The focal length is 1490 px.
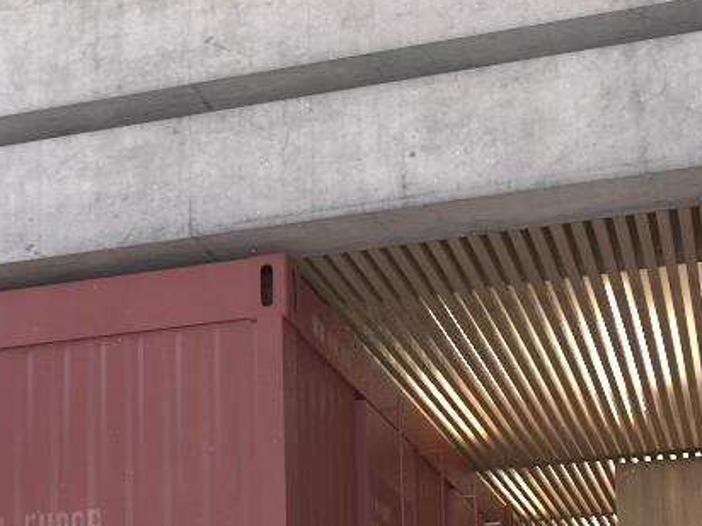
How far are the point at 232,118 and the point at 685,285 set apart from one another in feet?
7.57

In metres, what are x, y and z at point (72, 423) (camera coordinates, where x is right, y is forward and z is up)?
(-0.99, 5.27, -0.56)

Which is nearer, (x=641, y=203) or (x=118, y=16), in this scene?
(x=641, y=203)

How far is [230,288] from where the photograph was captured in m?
5.26

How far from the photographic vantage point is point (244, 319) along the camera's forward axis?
17.1 feet

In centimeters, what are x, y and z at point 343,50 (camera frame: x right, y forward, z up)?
(-3, 532, 70)

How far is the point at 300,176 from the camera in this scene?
5.21m

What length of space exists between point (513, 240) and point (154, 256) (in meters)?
1.27

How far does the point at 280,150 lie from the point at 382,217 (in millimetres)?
428

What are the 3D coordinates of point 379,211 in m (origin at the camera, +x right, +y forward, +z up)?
(0.09, 5.10, 0.16)

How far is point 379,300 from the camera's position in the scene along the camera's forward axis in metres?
6.00

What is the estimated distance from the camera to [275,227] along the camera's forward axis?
5.20 metres

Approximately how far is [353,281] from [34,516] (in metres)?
1.48

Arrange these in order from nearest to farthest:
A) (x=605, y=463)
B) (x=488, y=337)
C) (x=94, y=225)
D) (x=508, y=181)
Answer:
(x=508, y=181) < (x=94, y=225) < (x=488, y=337) < (x=605, y=463)

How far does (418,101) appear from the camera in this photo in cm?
518

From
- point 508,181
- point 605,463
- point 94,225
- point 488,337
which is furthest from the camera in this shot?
point 605,463

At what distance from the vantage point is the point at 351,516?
5.85 meters

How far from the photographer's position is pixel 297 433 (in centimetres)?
517

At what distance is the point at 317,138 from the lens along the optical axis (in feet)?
17.2

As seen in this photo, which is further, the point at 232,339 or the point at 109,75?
the point at 109,75

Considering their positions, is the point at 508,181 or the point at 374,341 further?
the point at 374,341

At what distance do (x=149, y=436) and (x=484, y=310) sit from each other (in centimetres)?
169

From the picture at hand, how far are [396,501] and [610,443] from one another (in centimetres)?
216
